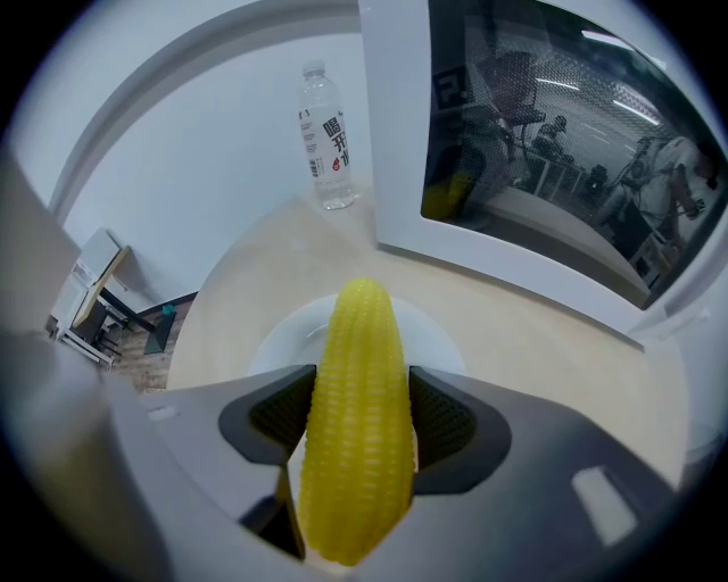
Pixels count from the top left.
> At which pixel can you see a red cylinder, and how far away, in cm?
This photo doesn't show any red cylinder.
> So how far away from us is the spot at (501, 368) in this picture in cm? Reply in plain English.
The camera sees the spot at (501, 368) at a depth of 10.7 cm.
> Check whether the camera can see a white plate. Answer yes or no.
Yes.
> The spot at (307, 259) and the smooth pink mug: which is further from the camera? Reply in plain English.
I can't tell, because I don't see any smooth pink mug.
